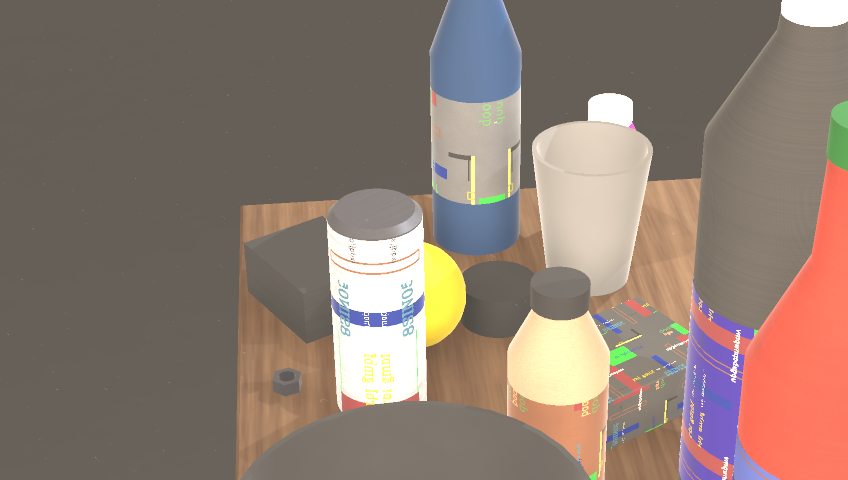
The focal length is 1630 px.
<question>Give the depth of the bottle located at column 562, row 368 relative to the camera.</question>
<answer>81.6 cm</answer>
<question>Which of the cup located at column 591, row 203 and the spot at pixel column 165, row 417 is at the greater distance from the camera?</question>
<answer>The spot at pixel column 165, row 417</answer>
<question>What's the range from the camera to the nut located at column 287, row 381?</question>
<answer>97.4 cm</answer>
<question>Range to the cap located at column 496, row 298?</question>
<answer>101.4 cm</answer>
